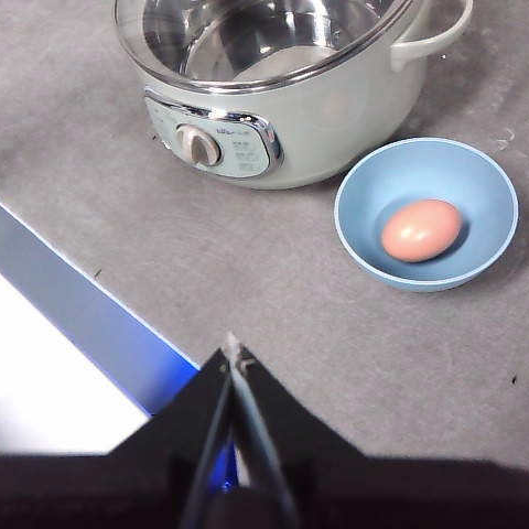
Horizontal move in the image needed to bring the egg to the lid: left.
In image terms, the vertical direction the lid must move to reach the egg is down.
